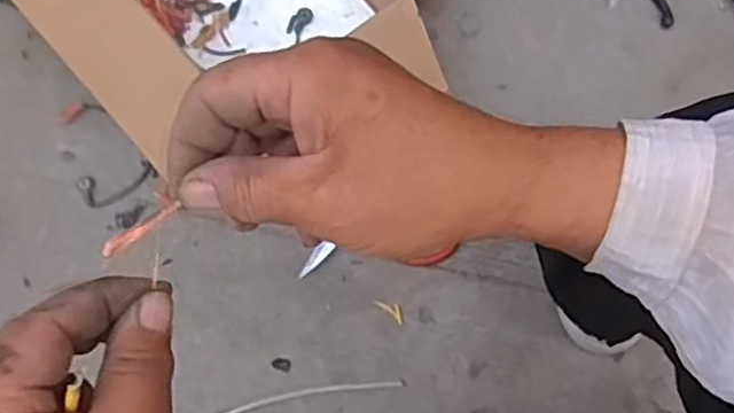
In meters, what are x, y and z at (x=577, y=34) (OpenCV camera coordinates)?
(0.249, -0.201, 0.867)

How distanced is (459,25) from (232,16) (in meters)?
0.26

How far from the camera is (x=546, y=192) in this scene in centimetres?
24.9

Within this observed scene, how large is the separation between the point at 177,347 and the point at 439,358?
275 mm

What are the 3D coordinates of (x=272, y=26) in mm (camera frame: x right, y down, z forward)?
(-103, -202, 867)

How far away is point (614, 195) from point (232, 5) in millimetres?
703

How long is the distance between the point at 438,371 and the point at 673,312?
52.2 centimetres

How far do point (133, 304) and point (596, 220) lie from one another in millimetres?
162

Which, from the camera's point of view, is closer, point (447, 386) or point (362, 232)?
point (362, 232)

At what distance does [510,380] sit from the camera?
0.77m

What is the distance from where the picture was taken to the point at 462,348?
2.563ft

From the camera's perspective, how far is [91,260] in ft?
2.68

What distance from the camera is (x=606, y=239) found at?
0.833ft

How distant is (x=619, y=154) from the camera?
0.25 meters

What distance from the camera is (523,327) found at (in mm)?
778

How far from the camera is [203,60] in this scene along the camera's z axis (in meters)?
0.86

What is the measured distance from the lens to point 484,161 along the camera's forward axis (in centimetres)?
24.6

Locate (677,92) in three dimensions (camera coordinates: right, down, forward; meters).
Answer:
(0.357, -0.130, 0.834)

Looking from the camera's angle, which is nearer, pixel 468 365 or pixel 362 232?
pixel 362 232

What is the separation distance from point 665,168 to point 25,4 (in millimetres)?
724
